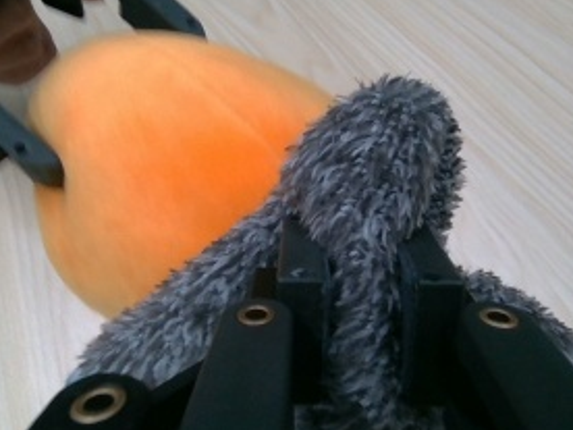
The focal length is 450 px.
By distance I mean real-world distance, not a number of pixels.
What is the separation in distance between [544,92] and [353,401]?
0.257 m

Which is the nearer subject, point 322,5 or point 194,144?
point 194,144

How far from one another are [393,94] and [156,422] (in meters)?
0.071

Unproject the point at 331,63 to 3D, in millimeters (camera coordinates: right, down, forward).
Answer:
(29, -98, 290)

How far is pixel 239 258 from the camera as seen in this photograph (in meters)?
0.093

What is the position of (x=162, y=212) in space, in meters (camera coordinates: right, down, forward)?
(-0.035, -0.001, 0.131)

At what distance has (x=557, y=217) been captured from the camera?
0.216m

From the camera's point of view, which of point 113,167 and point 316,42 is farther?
point 316,42

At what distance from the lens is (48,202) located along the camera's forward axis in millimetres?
149

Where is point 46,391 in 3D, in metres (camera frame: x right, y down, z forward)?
(-0.099, 0.073, 0.190)

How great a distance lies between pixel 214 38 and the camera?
31.4 cm

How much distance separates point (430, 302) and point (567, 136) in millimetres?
225

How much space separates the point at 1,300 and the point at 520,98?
0.973ft

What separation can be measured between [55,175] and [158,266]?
1.78 inches

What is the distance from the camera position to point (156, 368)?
8.4 cm

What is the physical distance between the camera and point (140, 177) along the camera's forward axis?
0.134 meters

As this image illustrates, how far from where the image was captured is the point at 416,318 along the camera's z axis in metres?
0.072

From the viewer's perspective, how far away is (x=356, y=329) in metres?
0.079

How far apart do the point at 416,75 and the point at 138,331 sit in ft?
0.801

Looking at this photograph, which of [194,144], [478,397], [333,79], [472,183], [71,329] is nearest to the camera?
[478,397]

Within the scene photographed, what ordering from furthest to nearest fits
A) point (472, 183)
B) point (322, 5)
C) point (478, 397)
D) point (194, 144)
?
point (322, 5)
point (472, 183)
point (194, 144)
point (478, 397)

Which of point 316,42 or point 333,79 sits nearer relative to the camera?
point 333,79

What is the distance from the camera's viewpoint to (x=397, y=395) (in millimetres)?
78
